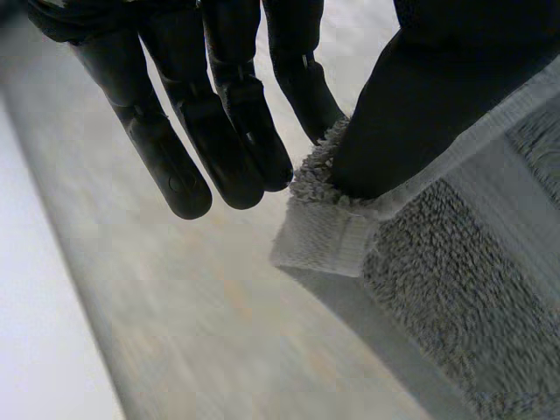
- the spot at x=188, y=395 observed depth (centimeters): 47.7
- the spot at x=343, y=355 depth value (centimeters): 44.9
- the spot at x=45, y=145 vs the spot at x=197, y=288 depth delta (centimeters): 24.6
- the spot at x=72, y=316 distance from lens (centimeters): 55.2
- the spot at x=72, y=316 to the spot at x=91, y=331 straight line (centimeters): 3.9
- the spot at x=58, y=312 camera distance (centimeters): 53.6
- the spot at x=197, y=288 ↔ the spot at x=188, y=395 distance (centimeters): 15.1
